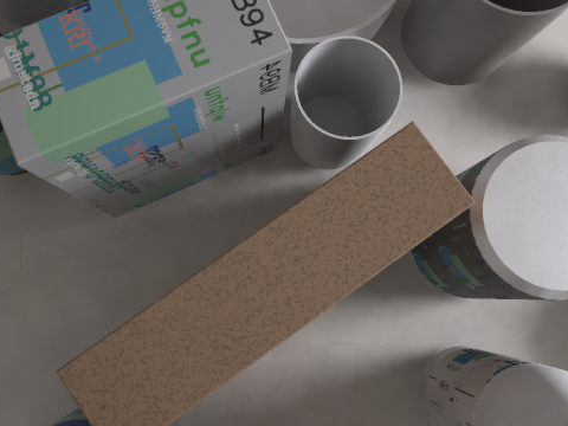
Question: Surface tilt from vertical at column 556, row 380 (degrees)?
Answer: 26

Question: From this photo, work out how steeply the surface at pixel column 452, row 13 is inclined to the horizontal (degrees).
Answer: 88

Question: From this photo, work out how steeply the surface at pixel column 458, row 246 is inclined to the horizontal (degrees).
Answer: 90

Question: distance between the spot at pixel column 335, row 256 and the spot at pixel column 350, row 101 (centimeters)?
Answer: 16.0

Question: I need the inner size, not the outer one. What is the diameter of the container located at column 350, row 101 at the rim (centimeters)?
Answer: 5.1

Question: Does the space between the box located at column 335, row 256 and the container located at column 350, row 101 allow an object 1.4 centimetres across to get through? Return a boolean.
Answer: False

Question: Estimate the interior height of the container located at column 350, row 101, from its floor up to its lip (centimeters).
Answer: 7.7

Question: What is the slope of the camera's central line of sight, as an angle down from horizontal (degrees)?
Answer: 81

